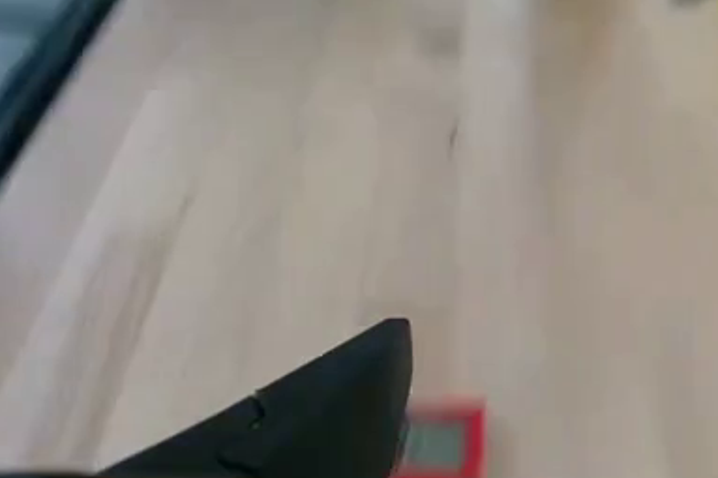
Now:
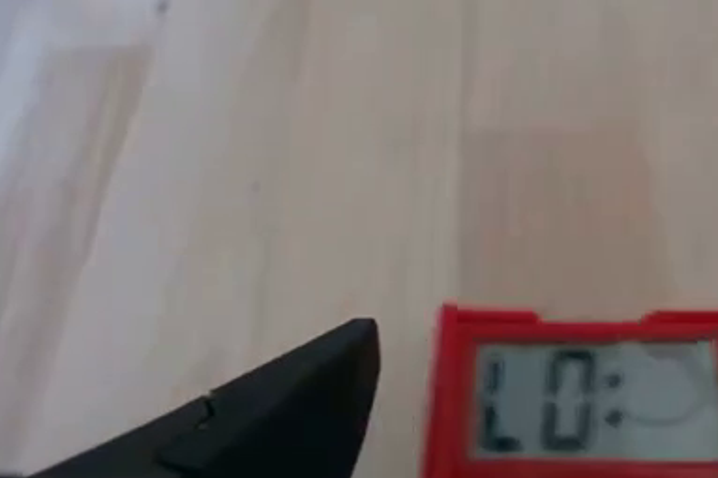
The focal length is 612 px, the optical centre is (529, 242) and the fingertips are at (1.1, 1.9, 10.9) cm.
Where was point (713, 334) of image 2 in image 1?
[465, 420]
